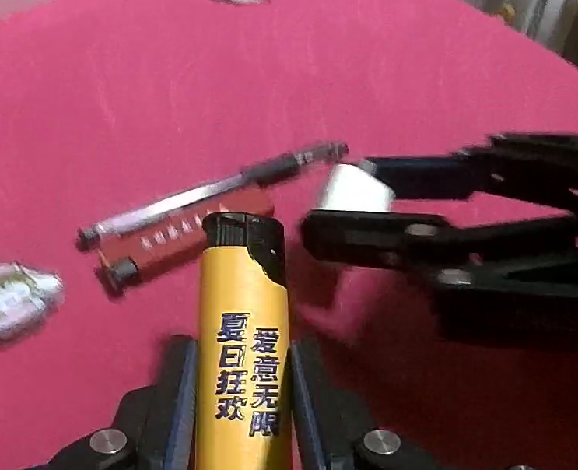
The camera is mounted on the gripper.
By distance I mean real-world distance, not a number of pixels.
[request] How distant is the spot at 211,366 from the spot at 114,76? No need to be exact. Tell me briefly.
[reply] approx 233 millimeters
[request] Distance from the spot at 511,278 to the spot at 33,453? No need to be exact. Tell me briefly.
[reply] Approximately 155 millimeters.
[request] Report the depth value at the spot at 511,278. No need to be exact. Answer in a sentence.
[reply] The camera is 108 millimeters from the spot at 511,278.
